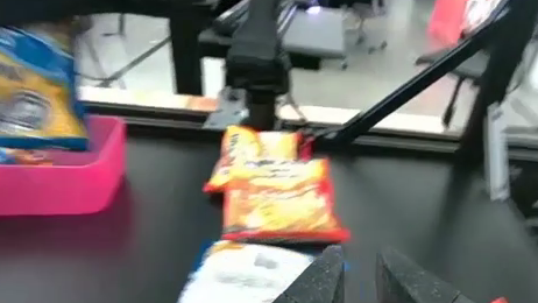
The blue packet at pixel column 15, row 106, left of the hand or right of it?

left

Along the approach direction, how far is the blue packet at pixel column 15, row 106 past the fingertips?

roughly 11.1 in

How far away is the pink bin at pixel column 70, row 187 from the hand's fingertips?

roughly 15.7 in

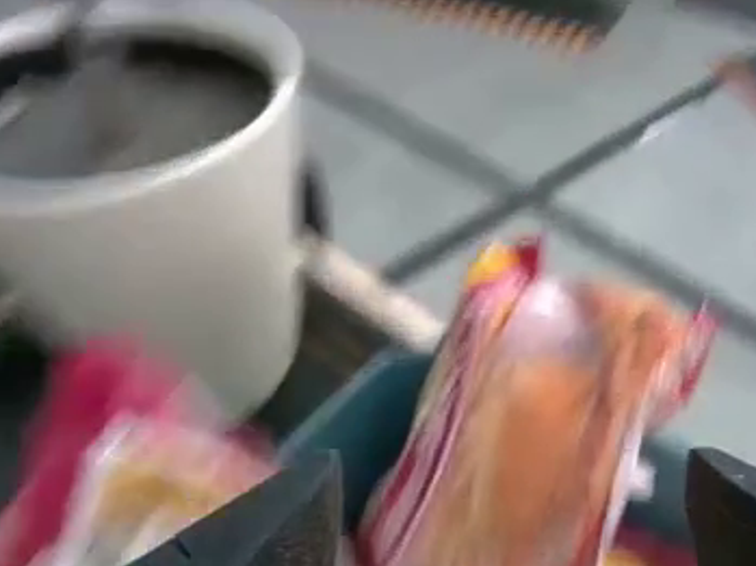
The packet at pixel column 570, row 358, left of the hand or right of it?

right

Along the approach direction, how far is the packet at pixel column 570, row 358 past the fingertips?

roughly 1.7 in

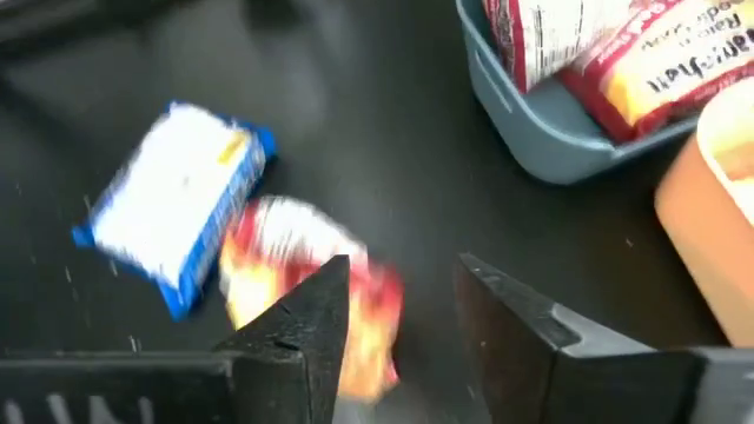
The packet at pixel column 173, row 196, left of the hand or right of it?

left

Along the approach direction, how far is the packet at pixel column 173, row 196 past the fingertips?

roughly 6.8 in

